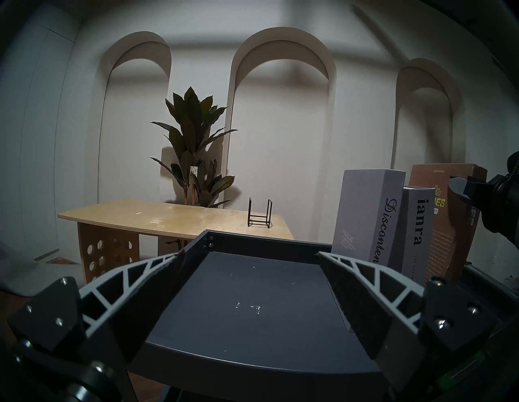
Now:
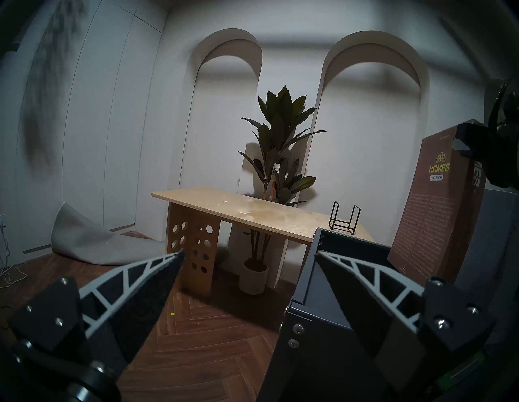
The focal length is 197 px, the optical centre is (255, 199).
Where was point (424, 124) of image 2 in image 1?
[331, 115]
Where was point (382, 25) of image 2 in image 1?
[290, 20]
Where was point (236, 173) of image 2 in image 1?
[154, 180]
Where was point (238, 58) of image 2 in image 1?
[149, 61]
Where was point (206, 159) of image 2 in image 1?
[123, 169]
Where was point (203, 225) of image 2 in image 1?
[121, 241]
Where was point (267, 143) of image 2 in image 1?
[179, 146]
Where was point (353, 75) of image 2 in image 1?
[265, 72]
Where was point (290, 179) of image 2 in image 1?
[210, 180]
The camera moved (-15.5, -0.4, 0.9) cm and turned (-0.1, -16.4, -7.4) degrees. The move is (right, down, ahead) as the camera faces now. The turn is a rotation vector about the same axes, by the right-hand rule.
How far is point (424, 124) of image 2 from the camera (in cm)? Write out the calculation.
Same point in image 1: (331, 115)
Lens distortion: too large to triangulate
Depth by eye ≈ 119.5 cm
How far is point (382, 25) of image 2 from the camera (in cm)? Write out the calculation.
Same point in image 1: (290, 20)
Lens distortion: too large to triangulate
Depth by eye ≈ 116.1 cm
